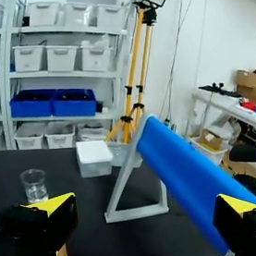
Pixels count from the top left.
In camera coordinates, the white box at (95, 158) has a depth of 58.7 centimetres.
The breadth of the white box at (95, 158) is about 11.4 centimetres.
